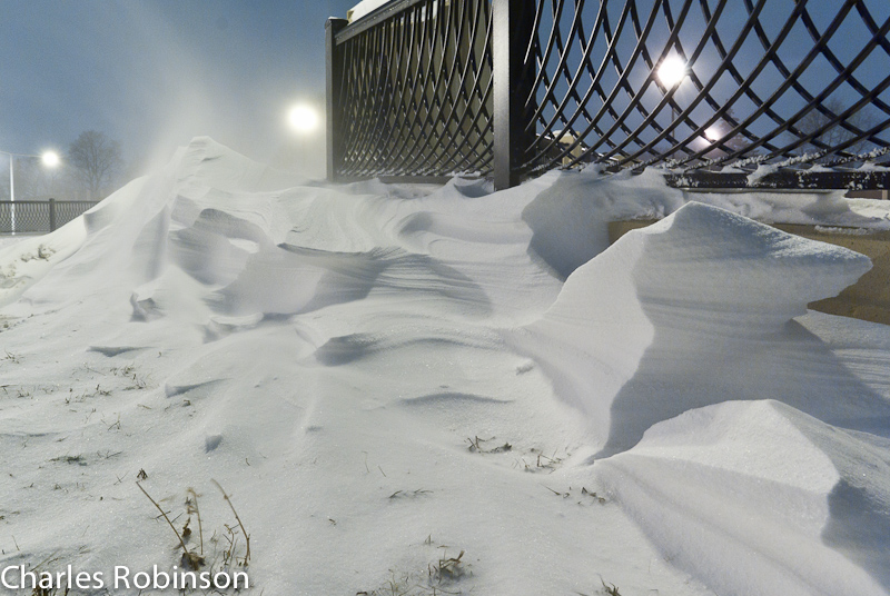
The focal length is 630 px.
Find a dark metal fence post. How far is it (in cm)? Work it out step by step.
Position in the image: (334, 96)
Endpoints: (333, 18), (333, 180)
Apparent size = 180 − 18 = 162 px
Actual size ≈ 93.2 cm
Distance = focal length × actual size / apparent size = 630 × 93.2 / 162 = 362.4 cm
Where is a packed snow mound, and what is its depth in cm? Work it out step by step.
Position in the image: (698, 326)
Endpoints: (514, 343), (868, 266)
Apparent size = √((868 − 514)² + (343 − 266)²) = 362 px
Actual size ≈ 68.6 cm
Distance = focal length × actual size / apparent size = 630 × 68.6 / 362 = 119.4 cm
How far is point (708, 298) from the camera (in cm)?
120.1
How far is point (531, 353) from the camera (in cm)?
143.2
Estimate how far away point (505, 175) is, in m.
2.223
